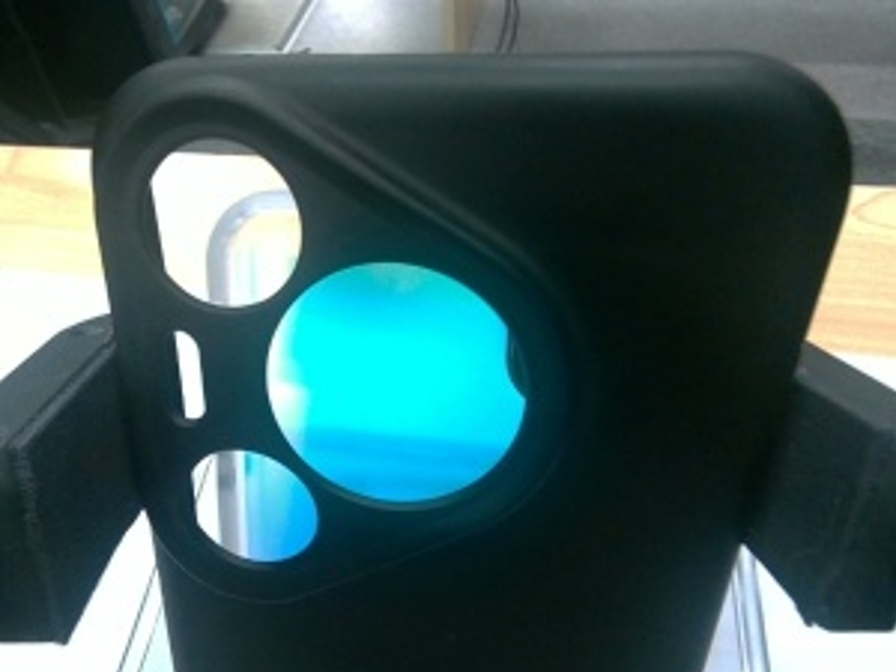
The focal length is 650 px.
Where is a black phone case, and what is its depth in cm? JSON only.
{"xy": [616, 186], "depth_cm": 6.9}
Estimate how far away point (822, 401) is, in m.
0.074
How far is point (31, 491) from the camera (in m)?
0.070
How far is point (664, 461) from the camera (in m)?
0.080
